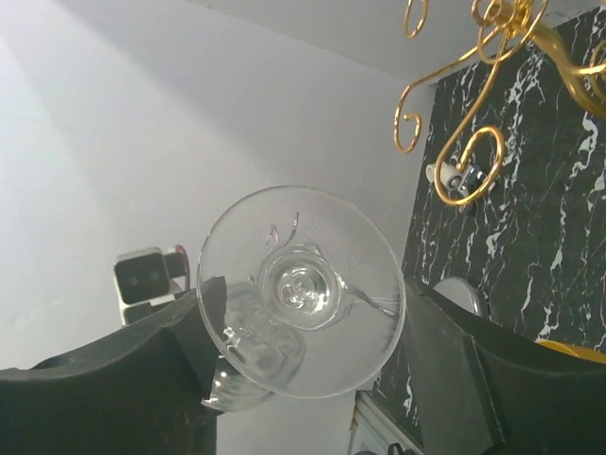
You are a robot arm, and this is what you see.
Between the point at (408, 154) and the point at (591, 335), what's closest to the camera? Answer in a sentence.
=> Of the two, the point at (408, 154) and the point at (591, 335), the one nearest the camera is the point at (591, 335).
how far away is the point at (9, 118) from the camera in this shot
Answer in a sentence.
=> In this image, the depth of the point at (9, 118) is roughly 739 millimetres.
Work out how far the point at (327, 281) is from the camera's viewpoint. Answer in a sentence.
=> The picture puts the point at (327, 281) at a depth of 131 millimetres.
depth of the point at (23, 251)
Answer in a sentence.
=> In this image, the depth of the point at (23, 251) is roughly 758 millimetres.
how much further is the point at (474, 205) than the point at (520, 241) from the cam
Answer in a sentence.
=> The difference in camera distance, the point at (474, 205) minus the point at (520, 241), is 112 millimetres.
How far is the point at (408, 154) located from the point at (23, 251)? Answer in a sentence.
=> The real-world distance between the point at (408, 154) and the point at (23, 251) is approximately 808 millimetres.
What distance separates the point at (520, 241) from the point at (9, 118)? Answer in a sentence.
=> The actual distance between the point at (520, 241) and the point at (9, 118) is close to 880 millimetres.
